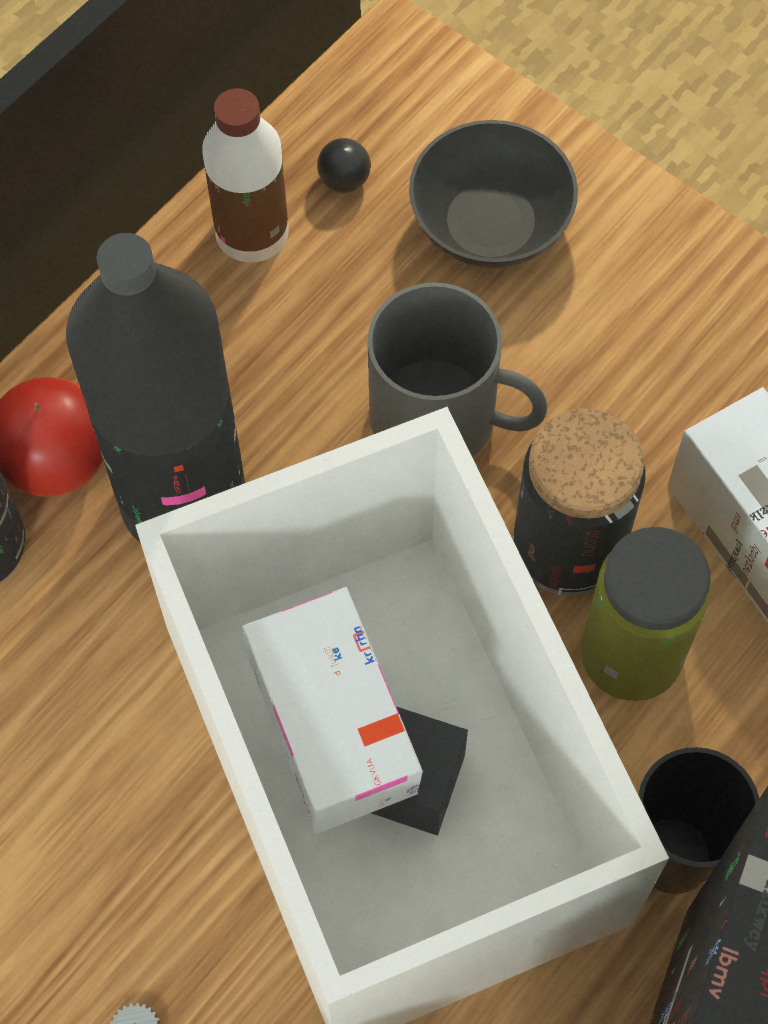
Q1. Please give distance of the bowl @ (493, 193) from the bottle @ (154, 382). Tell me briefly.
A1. The 3D distance between the bowl @ (493, 193) and the bottle @ (154, 382) comes to 0.425m.

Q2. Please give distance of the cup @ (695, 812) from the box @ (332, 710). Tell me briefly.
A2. The 3D distance between the cup @ (695, 812) and the box @ (332, 710) comes to 0.252m.

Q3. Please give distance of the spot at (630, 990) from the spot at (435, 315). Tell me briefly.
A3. The 3D distance between the spot at (630, 990) and the spot at (435, 315) comes to 0.460m.

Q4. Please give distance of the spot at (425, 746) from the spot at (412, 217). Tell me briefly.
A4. The 3D distance between the spot at (425, 746) and the spot at (412, 217) comes to 0.429m.

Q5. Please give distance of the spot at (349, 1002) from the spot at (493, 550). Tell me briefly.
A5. The 3D distance between the spot at (349, 1002) and the spot at (493, 550) comes to 0.272m.

